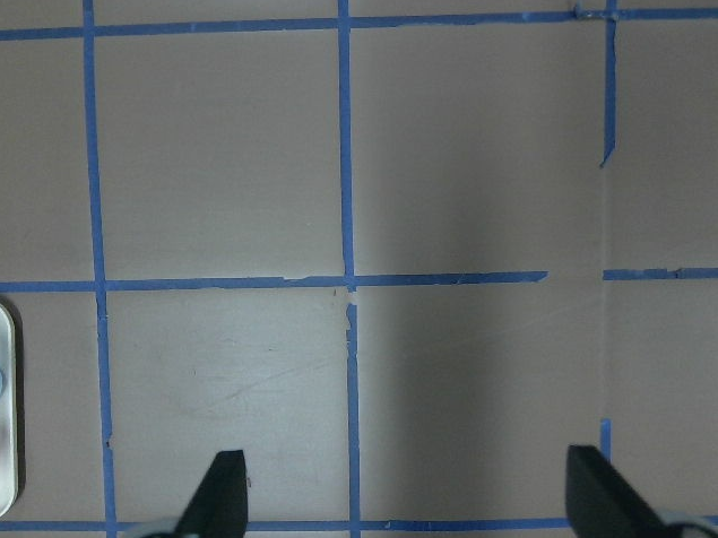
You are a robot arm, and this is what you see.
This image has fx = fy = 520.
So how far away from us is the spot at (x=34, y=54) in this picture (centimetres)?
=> approx. 49.2 cm
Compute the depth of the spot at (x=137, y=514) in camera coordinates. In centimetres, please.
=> approx. 51.4 cm
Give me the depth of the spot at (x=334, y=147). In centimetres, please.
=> approx. 48.8 cm
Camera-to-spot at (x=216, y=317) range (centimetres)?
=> approx. 50.0 cm
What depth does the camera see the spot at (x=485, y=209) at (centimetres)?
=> approx. 48.7 cm
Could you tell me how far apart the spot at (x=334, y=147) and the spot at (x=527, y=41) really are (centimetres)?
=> approx. 20.1 cm
